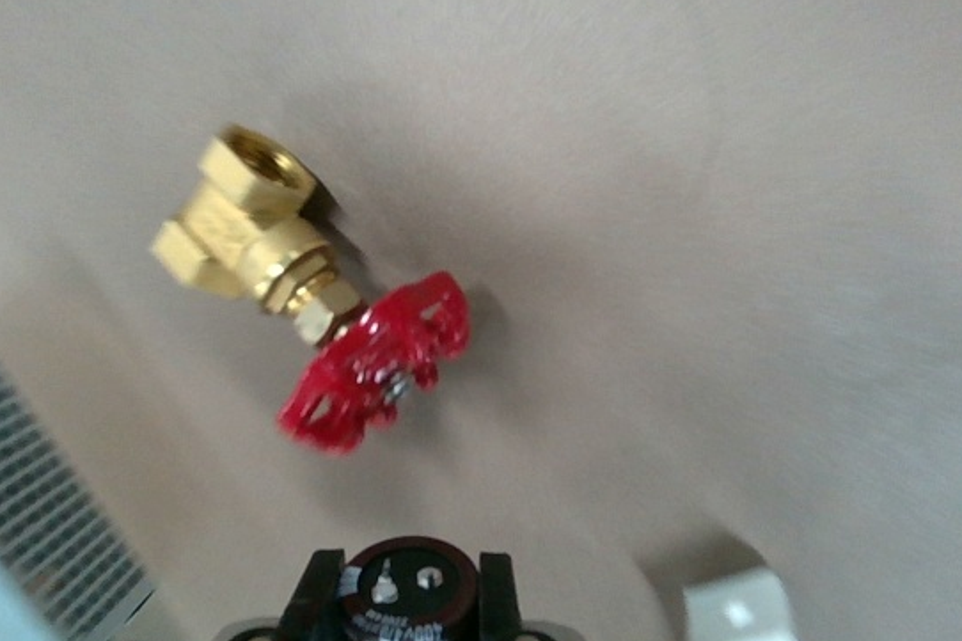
**Question:** The valve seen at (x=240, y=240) would end up on which side, right or left, if the picture were turned through 180°? Return JSON.
**Answer:** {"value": "right"}

**Question:** If you reflected this image in a mirror held along its side edge, would the reflection show the valve to the right or left of the dark electrolytic capacitor? Return JSON.
**Answer:** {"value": "right"}

